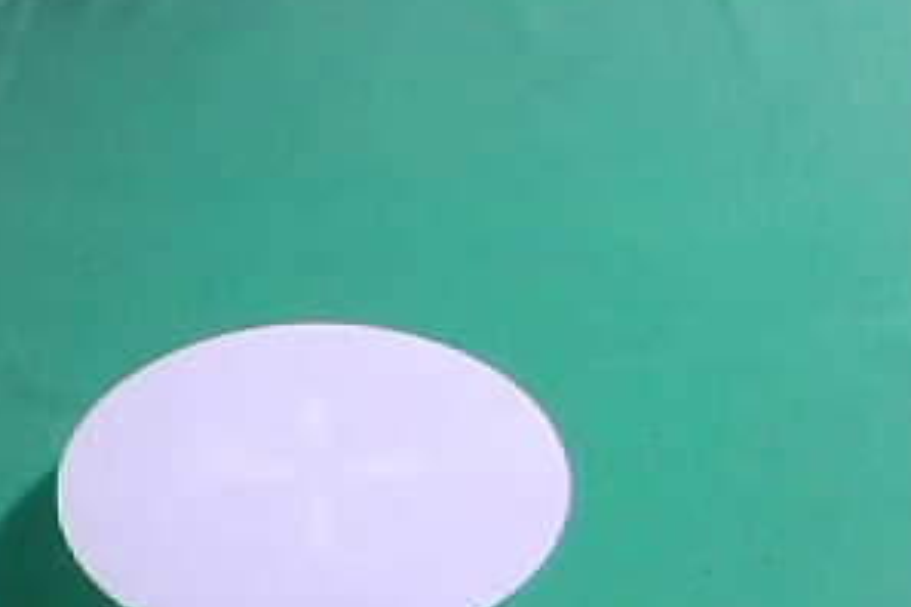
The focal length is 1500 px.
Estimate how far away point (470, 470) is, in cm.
29.0
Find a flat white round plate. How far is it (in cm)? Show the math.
Position in the image: (314, 488)
Edge pixels: (59, 492), (572, 492)
Apparent span = 572 - 59 = 513 px
Physical span: about 9.7 cm
Depth = focal length * physical span / apparent span = 1500 * 9.7 / 513 = 28.4 cm
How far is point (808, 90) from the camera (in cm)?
40.2
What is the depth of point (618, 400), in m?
0.310
